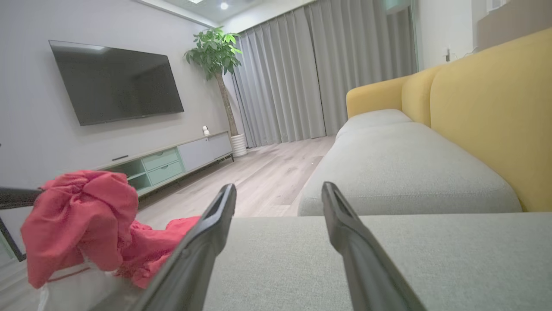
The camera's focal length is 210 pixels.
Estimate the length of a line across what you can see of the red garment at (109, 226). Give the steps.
Real size ≈ 13.9 cm
Edges: (109, 172), (110, 270)
Size in pixels = √((110 − 109)² + (270 − 172)²) = 98 px
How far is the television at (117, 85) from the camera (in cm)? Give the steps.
Real size ≈ 72.9 cm
Edges: (112, 48), (122, 119)
Size in pixels = √((122 − 112)² + (119 − 48)²) = 72 px
Distance from the camera = focal length × real size / size in pixels = 210 × 72.9 / 72 = 212.6 cm
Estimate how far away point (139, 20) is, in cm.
248.5
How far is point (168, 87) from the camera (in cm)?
269.8
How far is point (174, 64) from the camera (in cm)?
292.0
